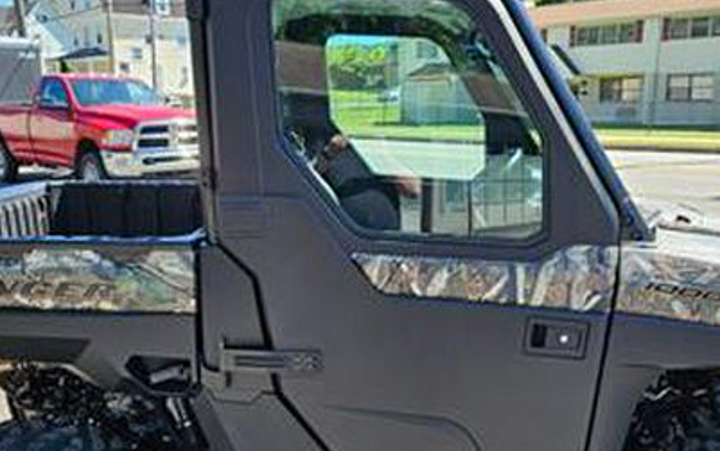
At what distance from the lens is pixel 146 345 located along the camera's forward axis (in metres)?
2.34

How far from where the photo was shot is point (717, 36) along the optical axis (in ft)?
131

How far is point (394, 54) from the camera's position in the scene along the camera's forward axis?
233 centimetres

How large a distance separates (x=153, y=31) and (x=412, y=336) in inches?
1862

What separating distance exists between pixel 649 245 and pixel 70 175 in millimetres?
12773

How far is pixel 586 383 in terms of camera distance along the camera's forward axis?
221 cm

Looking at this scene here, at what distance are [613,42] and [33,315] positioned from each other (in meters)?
45.3

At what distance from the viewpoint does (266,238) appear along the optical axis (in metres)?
2.20

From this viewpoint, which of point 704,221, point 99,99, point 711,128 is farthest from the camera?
point 711,128

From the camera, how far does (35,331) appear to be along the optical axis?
2369mm

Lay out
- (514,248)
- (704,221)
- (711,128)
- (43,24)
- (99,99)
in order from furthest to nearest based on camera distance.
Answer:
(43,24)
(711,128)
(99,99)
(704,221)
(514,248)

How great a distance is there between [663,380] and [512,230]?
86 cm

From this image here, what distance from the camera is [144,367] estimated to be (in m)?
2.44

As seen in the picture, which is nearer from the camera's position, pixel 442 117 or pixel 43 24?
pixel 442 117

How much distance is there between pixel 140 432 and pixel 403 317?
1229 millimetres

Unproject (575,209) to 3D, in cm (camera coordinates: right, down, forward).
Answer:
(60, -4, 214)

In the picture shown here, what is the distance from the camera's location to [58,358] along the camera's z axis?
95.3 inches

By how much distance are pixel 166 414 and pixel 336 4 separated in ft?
4.97

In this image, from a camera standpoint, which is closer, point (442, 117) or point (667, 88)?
point (442, 117)

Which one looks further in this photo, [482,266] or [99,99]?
[99,99]

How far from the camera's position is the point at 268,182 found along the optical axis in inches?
86.2

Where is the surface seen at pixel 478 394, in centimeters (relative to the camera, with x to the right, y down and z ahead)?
(35, 50, 223)

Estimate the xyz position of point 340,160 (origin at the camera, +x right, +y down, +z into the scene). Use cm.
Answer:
(-6, -20, 232)
